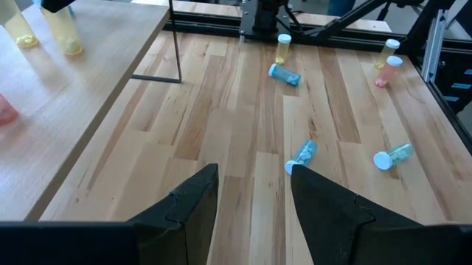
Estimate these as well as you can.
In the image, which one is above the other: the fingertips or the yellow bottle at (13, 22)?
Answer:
the yellow bottle at (13, 22)
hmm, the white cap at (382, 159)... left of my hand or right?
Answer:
right
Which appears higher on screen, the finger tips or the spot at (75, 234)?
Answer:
the finger tips
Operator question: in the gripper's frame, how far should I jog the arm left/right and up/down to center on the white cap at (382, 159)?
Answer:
right by 20.9 cm and down by 10.3 cm
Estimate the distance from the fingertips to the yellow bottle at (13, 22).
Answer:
roughly 34.0 cm
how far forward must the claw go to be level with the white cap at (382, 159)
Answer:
roughly 23.0 cm
